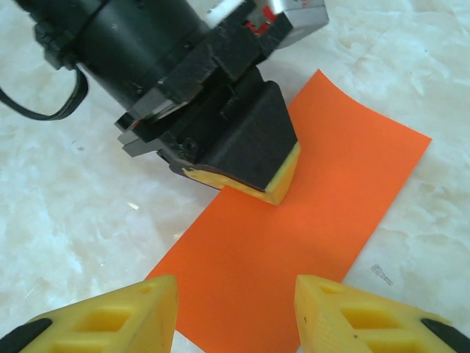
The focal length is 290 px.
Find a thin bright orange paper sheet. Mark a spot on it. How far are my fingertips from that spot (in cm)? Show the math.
Where the fingertips would meet: pixel (237, 288), depth ≈ 9.3 cm
Thin bright orange paper sheet: pixel (237, 262), depth ≈ 18.3 cm
Forward = object depth - fingertip depth = 18.3 - 9.3 = 9.0 cm
Right of the fingertips ≈ 0.1 cm
Down from the fingertips ≈ 1.7 cm
Total distance = √(forward² + right² + down²) = √(9.0² + 0.1² + 1.7²) = 9.2 cm
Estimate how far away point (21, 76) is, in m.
0.26
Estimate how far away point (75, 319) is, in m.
0.06
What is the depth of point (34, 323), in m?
0.06
